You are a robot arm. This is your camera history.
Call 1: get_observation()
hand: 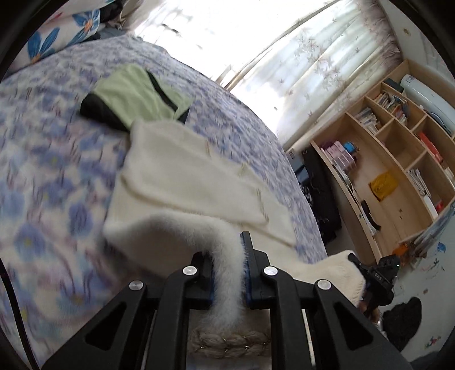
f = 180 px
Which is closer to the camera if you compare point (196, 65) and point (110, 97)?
point (110, 97)

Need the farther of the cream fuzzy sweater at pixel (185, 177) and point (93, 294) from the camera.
the cream fuzzy sweater at pixel (185, 177)

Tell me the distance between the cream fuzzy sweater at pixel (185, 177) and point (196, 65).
about 1227 mm

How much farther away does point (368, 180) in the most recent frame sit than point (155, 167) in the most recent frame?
about 811 mm

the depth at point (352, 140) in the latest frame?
about 1319 mm

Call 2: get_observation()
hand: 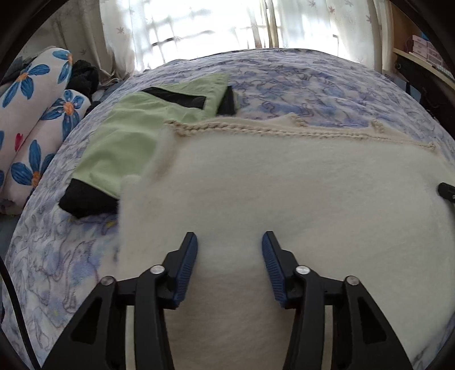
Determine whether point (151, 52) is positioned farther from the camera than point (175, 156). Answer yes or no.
yes

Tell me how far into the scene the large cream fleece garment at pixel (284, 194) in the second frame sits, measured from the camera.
about 134 mm

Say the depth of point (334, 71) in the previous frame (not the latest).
about 1022 mm

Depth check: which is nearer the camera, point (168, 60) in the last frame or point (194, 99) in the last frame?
point (194, 99) in the last frame

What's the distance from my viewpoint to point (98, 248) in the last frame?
about 161 mm

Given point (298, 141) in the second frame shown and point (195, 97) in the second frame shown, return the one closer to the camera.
point (298, 141) in the second frame shown

